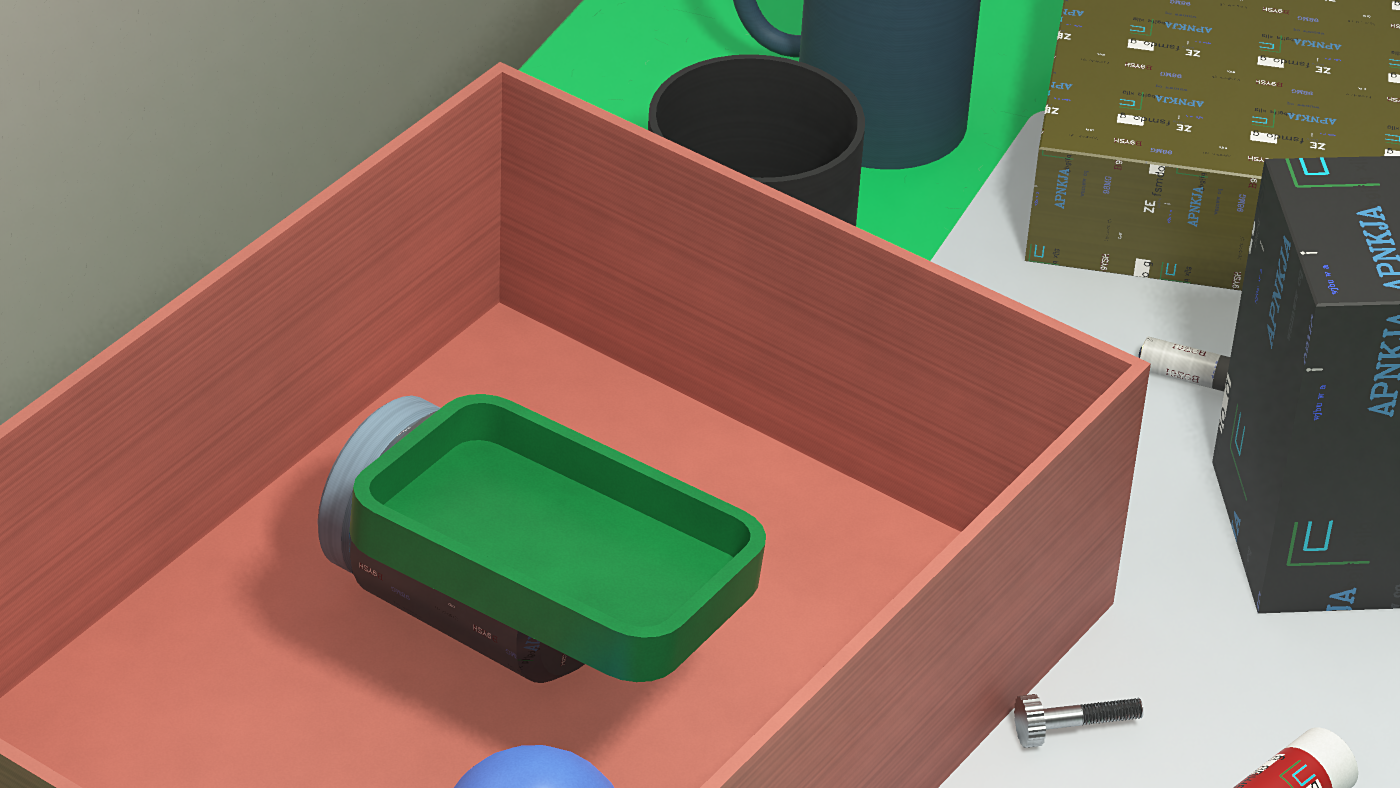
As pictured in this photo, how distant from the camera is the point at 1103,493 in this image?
1401 mm

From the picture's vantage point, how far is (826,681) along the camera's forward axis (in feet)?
4.108

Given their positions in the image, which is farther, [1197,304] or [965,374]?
[1197,304]

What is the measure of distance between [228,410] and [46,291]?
425 mm

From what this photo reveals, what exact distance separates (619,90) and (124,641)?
1.342ft

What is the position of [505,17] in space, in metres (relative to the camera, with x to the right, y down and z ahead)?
(-0.115, -0.223, 2.252)

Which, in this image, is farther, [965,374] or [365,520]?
[965,374]

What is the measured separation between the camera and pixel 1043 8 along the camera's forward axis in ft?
5.816

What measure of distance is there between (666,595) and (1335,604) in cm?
28.7

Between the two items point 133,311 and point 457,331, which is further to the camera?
point 133,311

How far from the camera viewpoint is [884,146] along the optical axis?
1663 millimetres

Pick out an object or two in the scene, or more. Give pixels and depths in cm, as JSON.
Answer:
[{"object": "bolt", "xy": [1067, 716], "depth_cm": 139.7}]

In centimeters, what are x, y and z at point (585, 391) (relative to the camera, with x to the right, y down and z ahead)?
(-4.6, -0.1, 154.1)

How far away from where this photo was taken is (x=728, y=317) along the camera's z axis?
4.929ft

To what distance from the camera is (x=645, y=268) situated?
4.977ft

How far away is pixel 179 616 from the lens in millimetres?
1431

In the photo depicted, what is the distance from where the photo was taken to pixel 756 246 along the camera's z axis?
4.828 ft

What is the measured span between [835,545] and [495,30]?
0.833 meters
